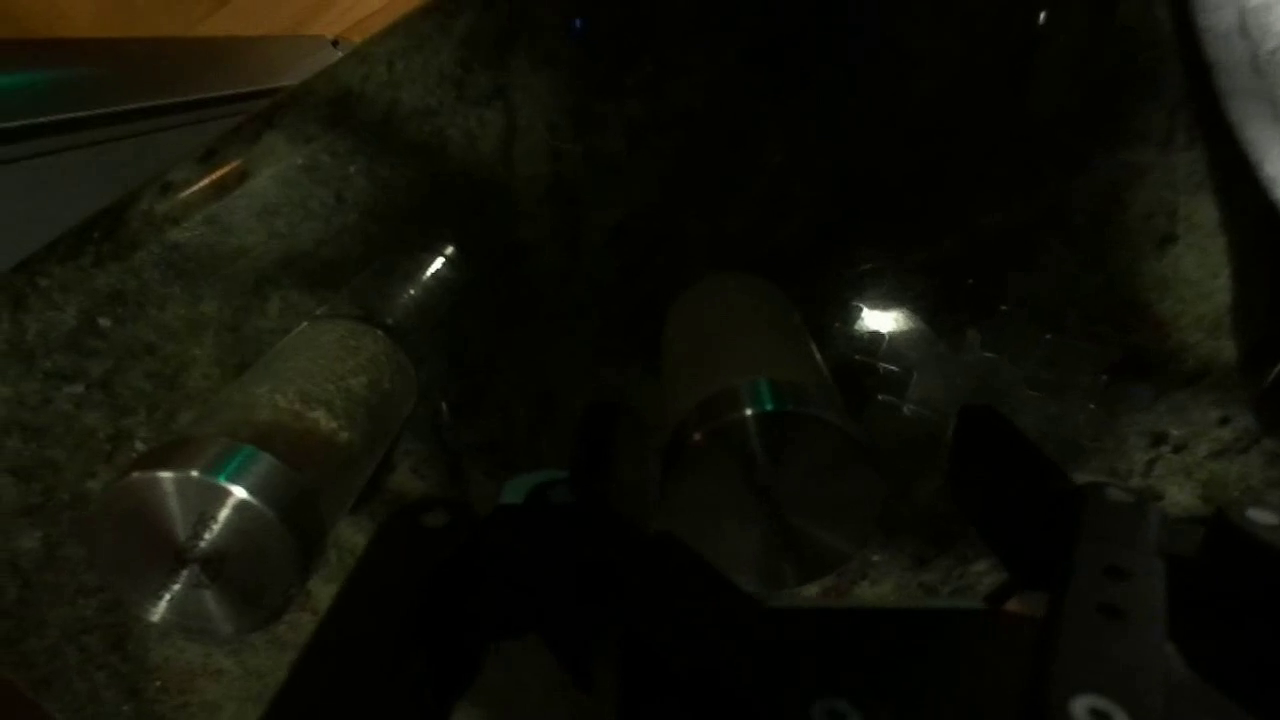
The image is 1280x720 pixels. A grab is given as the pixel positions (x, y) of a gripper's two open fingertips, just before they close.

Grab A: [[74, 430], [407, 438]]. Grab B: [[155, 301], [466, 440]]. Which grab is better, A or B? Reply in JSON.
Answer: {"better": "A", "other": "slips"}

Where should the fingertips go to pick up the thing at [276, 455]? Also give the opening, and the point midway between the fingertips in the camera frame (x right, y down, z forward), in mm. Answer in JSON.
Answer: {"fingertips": [[130, 395], [375, 559]], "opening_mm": 67, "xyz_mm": [-93, 29, 176]}

